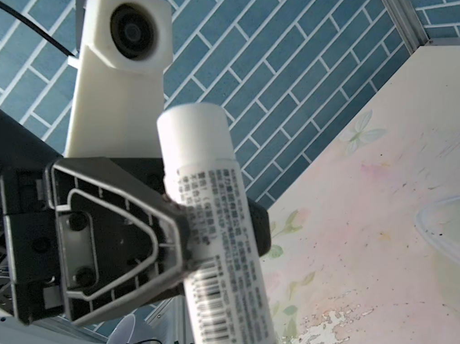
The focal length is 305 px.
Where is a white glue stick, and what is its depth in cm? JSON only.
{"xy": [223, 272], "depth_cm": 8.9}
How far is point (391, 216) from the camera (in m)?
0.444
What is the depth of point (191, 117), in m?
0.093
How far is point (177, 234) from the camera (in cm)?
8.5
